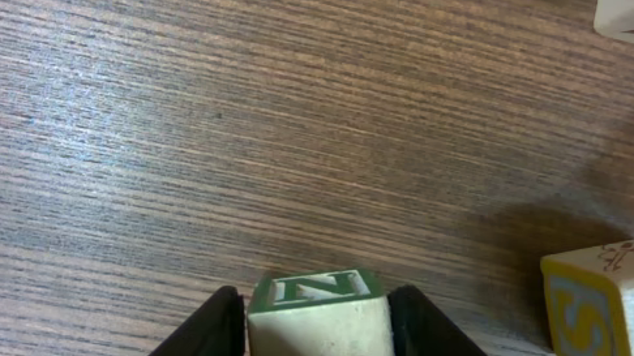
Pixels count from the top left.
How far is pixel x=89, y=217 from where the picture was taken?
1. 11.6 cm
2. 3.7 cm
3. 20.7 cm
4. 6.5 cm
1
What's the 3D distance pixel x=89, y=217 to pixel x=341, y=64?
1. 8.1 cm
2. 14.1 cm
1
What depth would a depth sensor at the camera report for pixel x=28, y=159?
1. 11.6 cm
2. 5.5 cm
1
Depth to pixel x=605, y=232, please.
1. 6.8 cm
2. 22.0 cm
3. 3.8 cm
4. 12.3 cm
4
